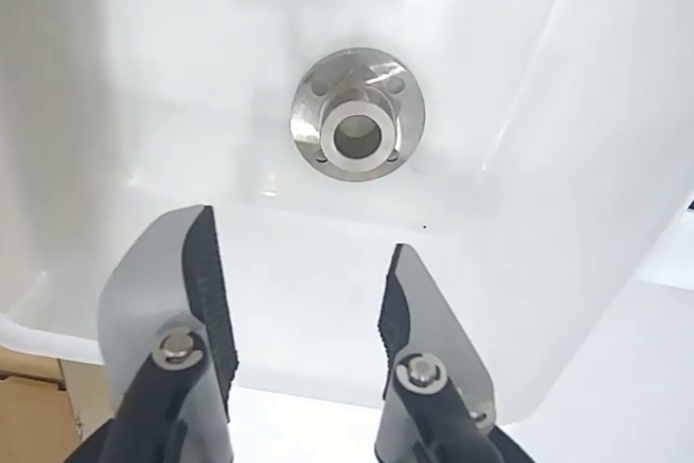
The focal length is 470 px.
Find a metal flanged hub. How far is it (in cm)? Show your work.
Position in the image: (357, 114)
Opposite edges: (291, 114), (424, 114)
Size in pixels = 424 - 291 = 133 px
True size ≈ 5.4 cm
Depth = focal length * true size / size in pixels = 470 * 5.4 / 133 = 19.1 cm
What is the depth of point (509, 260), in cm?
18.3
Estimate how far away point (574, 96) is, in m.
0.17
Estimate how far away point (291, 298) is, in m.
0.20
